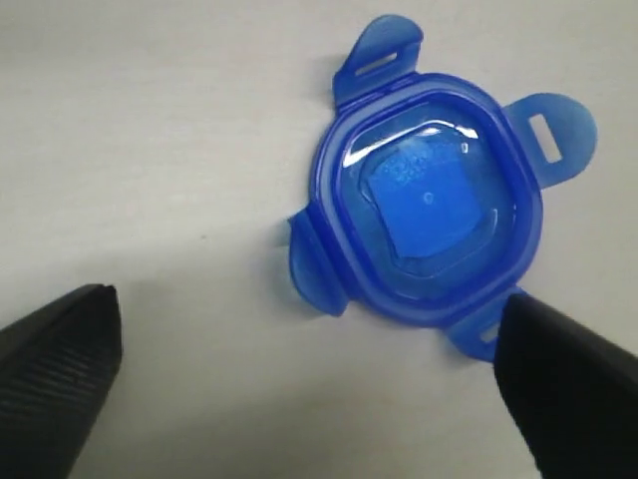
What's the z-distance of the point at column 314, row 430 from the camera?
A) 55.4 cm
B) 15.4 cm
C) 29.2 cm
B
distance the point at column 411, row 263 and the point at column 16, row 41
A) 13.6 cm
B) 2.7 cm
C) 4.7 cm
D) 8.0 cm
A
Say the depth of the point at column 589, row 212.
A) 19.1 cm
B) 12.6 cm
A
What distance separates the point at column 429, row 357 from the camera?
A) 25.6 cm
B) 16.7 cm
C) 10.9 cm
B
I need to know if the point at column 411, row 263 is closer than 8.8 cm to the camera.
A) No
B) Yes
A
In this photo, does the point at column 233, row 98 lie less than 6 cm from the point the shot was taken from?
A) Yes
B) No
B
